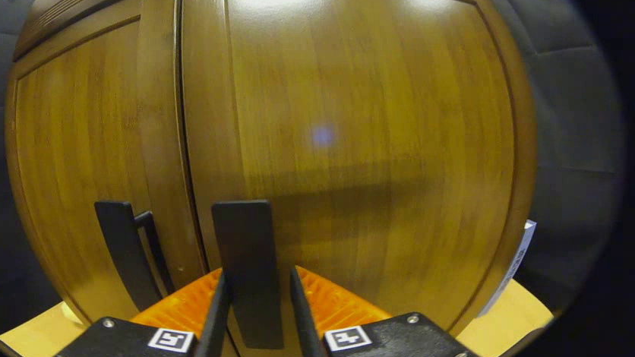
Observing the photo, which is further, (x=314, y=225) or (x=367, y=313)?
(x=314, y=225)

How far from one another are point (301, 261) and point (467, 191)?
0.429ft

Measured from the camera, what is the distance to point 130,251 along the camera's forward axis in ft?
0.358

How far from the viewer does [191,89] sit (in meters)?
0.115

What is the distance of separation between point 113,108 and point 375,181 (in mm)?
178

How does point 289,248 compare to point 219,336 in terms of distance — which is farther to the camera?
point 289,248

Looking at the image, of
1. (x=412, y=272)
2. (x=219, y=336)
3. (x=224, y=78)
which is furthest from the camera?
(x=412, y=272)

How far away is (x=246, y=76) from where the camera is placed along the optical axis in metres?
0.119

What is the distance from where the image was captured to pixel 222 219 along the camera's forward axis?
11.5 centimetres

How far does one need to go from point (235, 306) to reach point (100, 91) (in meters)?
0.189

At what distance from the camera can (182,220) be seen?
133 millimetres

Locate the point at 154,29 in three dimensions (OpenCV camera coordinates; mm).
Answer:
(-100, -111, 103)

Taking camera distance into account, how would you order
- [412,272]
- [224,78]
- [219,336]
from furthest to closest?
[412,272] > [224,78] > [219,336]

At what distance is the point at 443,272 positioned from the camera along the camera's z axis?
6.86 inches

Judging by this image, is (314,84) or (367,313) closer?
(367,313)

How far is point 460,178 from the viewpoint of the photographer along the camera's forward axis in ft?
0.505

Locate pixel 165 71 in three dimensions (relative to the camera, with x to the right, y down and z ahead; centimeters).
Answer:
(-8.8, -7.3, 11.1)

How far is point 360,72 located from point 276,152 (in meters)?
0.072

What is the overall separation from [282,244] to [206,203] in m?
0.054

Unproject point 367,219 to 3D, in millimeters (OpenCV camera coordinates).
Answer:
(32, 29, 149)

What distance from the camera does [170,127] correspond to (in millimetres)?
119

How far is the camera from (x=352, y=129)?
0.441 ft
